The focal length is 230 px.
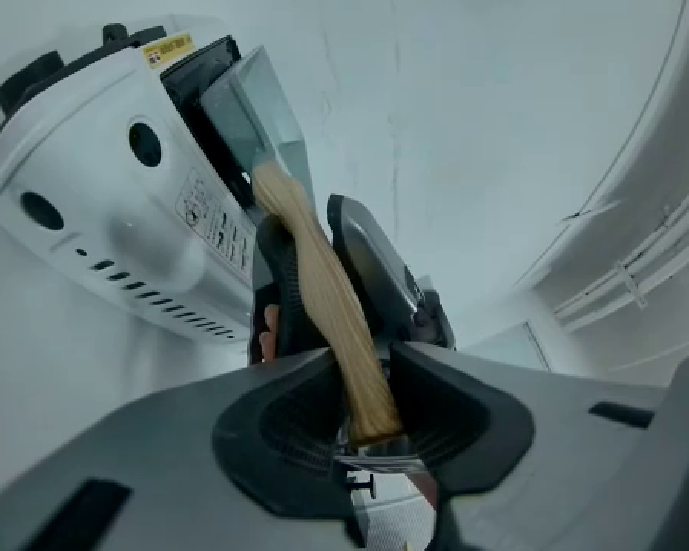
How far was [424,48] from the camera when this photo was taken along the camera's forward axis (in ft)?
0.843

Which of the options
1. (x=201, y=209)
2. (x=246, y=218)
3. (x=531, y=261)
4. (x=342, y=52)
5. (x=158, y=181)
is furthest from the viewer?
(x=531, y=261)

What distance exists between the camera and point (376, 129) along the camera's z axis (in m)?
0.389

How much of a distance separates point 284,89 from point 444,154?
37.5 cm

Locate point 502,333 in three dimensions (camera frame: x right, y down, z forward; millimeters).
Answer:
(1514, 620, 1982)

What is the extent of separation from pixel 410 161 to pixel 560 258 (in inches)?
73.28

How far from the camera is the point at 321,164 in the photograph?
0.441 meters

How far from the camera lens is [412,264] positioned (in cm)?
90.9

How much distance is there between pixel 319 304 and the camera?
0.091 meters

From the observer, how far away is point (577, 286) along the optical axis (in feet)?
5.349

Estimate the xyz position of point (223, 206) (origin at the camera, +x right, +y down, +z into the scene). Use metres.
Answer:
(-0.088, -0.047, 0.152)

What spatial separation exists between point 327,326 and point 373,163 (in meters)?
0.456

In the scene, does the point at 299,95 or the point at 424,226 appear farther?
the point at 424,226

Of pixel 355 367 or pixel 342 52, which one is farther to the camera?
pixel 342 52

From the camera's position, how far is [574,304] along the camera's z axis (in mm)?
1681

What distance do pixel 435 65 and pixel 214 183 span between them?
414 mm

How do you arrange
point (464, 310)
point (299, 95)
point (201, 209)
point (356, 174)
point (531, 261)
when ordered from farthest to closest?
point (464, 310) > point (531, 261) > point (356, 174) > point (299, 95) > point (201, 209)

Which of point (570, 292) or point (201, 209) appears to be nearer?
point (201, 209)

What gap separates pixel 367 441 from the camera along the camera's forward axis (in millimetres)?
88

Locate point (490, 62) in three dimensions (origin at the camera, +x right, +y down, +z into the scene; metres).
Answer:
(0.274, -0.395, 0.272)

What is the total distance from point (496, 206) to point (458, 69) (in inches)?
20.57

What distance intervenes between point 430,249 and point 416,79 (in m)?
0.616

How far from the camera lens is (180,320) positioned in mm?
151
